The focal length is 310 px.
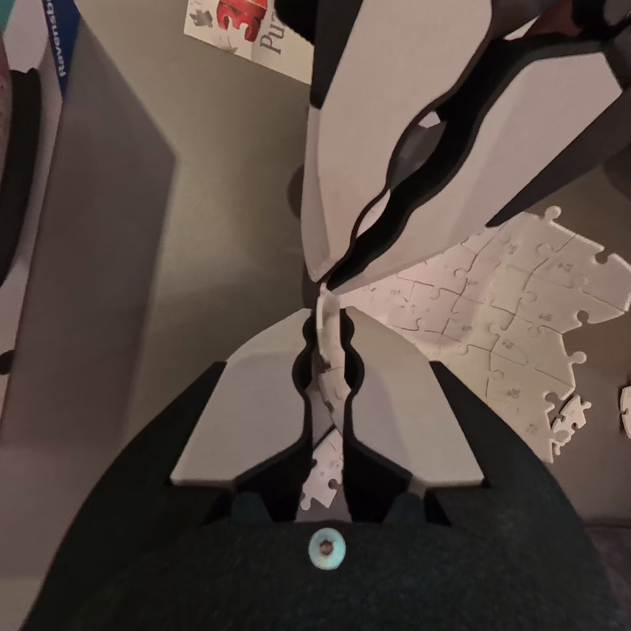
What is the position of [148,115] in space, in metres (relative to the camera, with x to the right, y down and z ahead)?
(-0.076, -0.091, 0.152)

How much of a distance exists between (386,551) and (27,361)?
0.556 feet

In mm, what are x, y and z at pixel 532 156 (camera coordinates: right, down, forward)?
(58, -42, 81)

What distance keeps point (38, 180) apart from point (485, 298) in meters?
0.213

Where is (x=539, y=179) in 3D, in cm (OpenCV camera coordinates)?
(6.3, -3.8, 8.5)

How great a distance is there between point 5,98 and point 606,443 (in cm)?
39.4

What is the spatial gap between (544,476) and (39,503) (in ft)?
0.659

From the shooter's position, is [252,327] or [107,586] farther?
[252,327]

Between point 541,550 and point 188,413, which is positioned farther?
point 188,413

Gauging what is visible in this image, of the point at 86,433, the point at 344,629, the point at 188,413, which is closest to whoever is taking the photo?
the point at 344,629

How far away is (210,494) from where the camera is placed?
60mm

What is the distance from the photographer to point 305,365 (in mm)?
101

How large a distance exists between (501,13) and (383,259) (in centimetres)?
6.5

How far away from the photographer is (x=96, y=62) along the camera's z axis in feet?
0.483

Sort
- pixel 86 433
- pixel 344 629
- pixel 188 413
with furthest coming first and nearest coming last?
pixel 86 433
pixel 188 413
pixel 344 629

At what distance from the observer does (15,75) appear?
0.117 metres

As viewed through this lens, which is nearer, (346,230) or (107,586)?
(107,586)

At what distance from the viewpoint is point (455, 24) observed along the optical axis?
0.221ft

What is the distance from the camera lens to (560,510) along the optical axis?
5.3 centimetres

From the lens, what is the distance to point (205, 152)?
0.158 meters

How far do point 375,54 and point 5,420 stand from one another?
19.5 centimetres

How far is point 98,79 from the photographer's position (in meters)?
0.148

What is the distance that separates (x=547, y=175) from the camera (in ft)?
0.276
